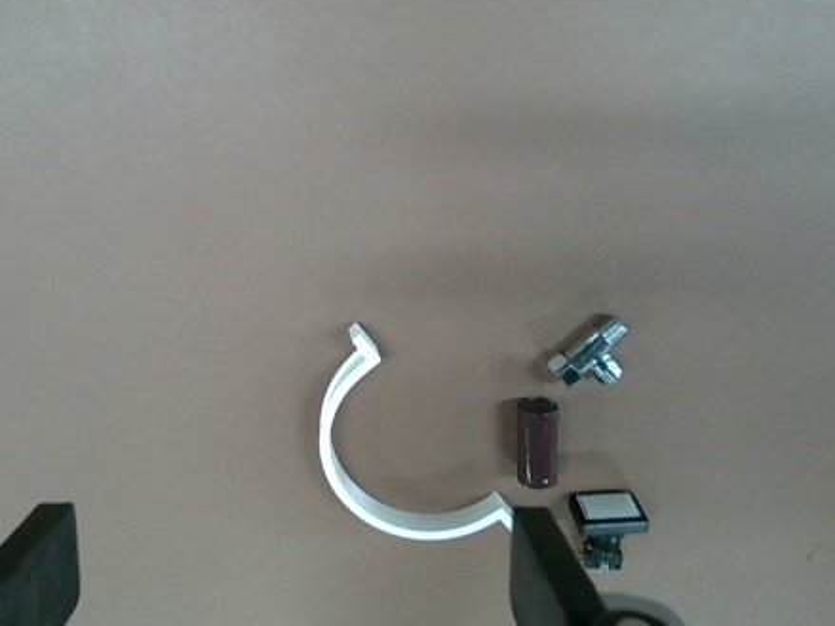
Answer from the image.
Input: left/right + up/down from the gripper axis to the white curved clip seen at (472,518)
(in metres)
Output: Right: 0.109 meters, down: 0.159 meters
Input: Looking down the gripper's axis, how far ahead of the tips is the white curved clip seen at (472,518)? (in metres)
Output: 0.376 meters
